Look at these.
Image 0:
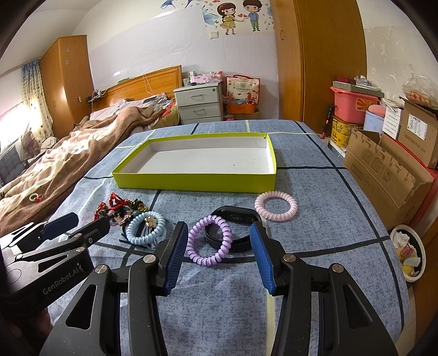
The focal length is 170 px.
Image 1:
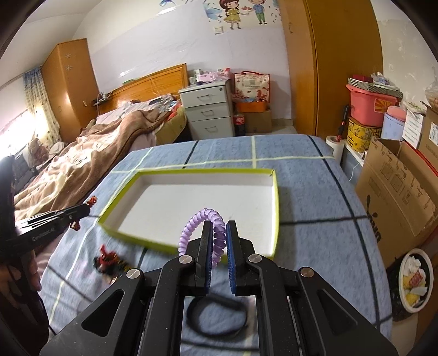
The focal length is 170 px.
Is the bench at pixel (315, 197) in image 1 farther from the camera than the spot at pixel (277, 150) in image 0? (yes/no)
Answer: no
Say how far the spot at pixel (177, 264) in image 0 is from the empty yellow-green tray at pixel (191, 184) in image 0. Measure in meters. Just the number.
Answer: 0.162
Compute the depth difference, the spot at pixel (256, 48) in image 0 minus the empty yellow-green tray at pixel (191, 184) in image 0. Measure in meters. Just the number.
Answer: 1.084
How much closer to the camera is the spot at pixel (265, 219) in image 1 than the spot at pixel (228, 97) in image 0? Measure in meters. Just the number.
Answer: 1.334
